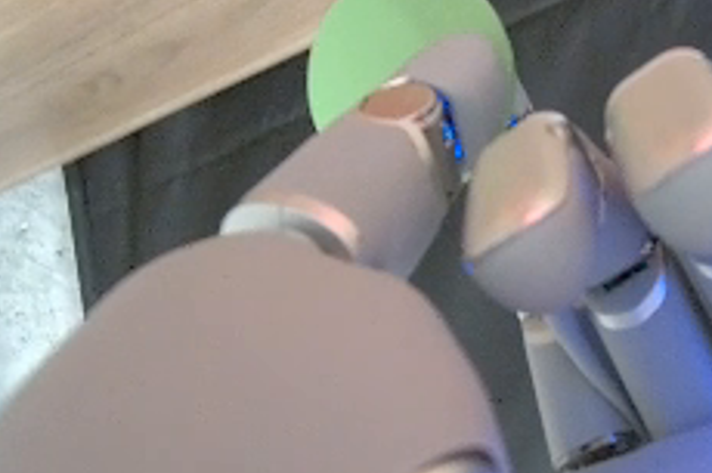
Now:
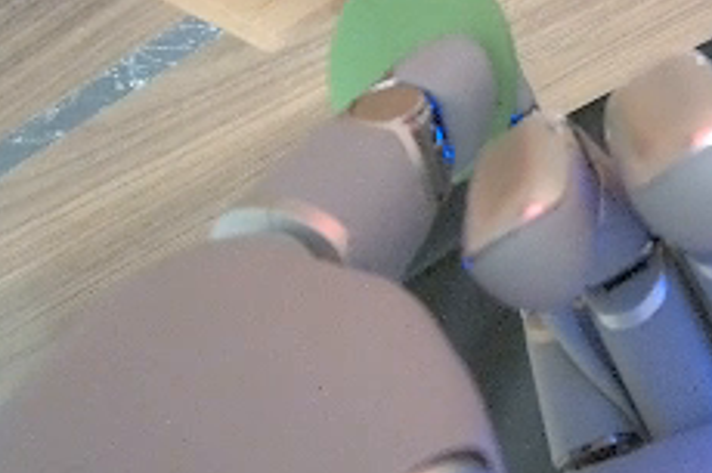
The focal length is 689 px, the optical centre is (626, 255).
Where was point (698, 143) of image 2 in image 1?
moved
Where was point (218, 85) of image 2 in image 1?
out of view
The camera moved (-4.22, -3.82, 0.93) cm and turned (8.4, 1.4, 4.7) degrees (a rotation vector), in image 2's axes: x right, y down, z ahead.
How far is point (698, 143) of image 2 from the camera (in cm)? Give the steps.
Same point in image 1: it moved, so can't triangulate
Estimated depth ≈ 7.5 cm
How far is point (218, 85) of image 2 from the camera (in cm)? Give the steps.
Same point in image 1: out of view, so can't triangulate
Estimated depth ≈ 35.0 cm
